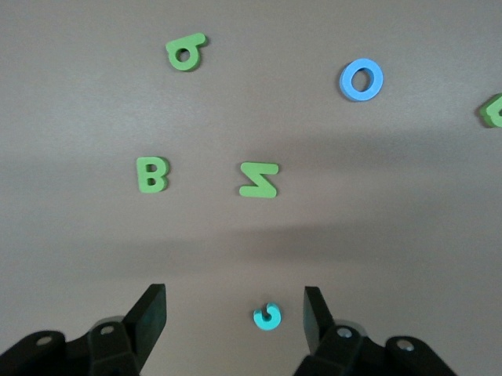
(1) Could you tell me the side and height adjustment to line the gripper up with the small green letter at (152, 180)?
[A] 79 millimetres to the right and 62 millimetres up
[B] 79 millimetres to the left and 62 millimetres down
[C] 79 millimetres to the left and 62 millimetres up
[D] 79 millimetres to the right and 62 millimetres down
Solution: C
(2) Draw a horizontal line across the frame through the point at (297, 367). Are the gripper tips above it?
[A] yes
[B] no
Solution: A
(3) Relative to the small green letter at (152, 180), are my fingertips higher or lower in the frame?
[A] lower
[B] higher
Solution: A
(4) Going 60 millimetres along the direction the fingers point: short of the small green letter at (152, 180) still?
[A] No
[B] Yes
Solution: B
